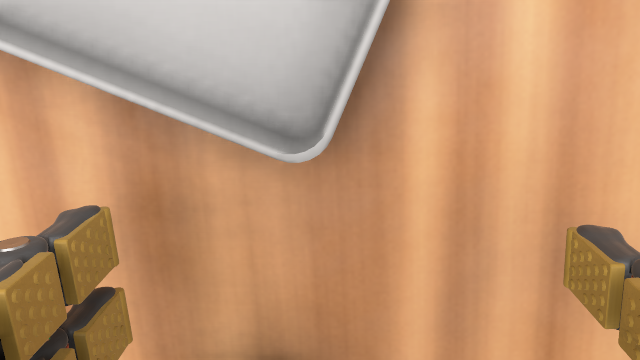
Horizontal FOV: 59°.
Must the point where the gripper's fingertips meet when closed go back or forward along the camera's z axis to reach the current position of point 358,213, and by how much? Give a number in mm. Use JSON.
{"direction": "forward", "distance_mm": 29}

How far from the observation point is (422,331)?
20.9cm

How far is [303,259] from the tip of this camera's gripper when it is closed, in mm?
37

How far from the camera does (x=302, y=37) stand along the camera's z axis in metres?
0.177

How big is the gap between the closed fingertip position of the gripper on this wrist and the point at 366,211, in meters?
0.034

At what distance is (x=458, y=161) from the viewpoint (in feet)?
0.623

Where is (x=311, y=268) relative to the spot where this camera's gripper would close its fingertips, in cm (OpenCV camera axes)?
(-0.9, 0.7, 3.6)

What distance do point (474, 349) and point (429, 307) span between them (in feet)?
0.081

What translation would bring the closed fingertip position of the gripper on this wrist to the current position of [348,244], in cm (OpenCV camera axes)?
(0.4, -0.2, 3.3)

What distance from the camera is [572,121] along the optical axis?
7.28 inches

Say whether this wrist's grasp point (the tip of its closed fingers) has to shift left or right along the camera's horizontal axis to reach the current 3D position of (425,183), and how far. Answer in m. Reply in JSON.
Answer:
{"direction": "right", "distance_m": 0.030}

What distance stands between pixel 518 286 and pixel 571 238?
49 millimetres

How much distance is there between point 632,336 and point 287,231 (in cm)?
11.0

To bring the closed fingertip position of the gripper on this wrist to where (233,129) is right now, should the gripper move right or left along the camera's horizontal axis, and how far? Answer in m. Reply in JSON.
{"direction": "left", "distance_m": 0.031}

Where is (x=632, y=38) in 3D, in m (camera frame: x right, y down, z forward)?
(0.098, -0.044, 0.177)

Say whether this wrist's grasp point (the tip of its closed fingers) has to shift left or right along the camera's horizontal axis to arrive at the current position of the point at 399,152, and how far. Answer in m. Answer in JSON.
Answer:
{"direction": "right", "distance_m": 0.021}

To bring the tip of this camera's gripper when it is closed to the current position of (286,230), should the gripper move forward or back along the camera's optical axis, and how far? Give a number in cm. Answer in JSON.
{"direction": "forward", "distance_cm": 3.2}

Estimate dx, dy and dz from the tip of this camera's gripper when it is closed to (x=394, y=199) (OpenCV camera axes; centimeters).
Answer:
(2.0, -1.9, 2.7)

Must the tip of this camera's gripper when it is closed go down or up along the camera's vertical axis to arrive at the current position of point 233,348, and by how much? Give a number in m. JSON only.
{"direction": "down", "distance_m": 0.038}

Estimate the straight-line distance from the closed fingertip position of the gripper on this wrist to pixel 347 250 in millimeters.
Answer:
34
